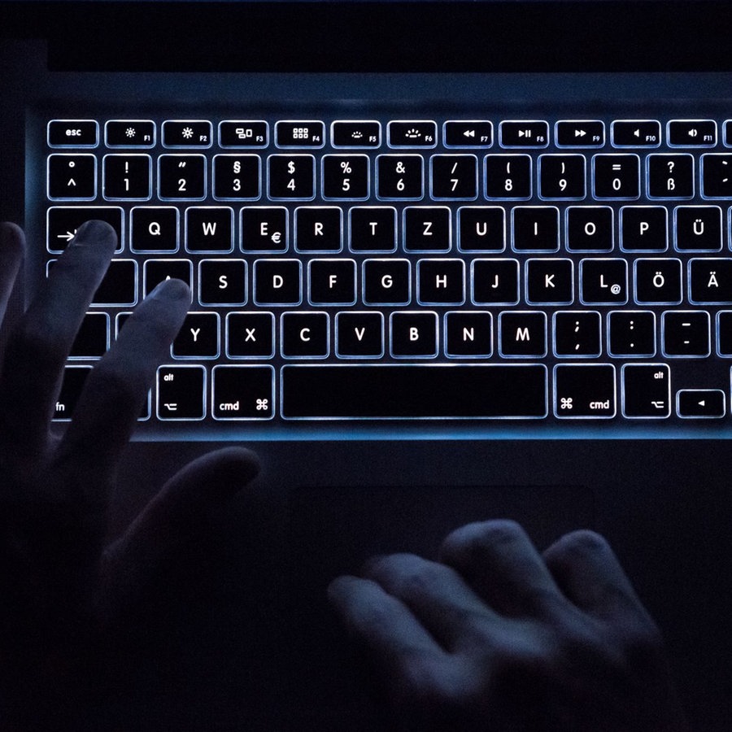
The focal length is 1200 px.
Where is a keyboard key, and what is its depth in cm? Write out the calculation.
Pixel: (413, 391)
Edges: (284, 391), (545, 391)
Apparent size = 545 - 284 = 261 px
Physical size ~ 9.1 cm
Distance from the camera = focal length * physical size / apparent size = 1200 * 9.1 / 261 = 41.8 cm
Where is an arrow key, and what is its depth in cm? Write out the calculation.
Pixel: (700, 403)
Edges: (676, 403), (724, 404)
Apparent size = sqrt((724 - 676)**2 + (404 - 403)**2) = 48 px
Physical size ~ 1.7 cm
Distance from the camera = focal length * physical size / apparent size = 1200 * 1.7 / 48 = 42.5 cm
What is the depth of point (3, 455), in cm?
39.7
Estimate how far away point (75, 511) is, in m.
0.395
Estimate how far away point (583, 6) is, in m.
0.426
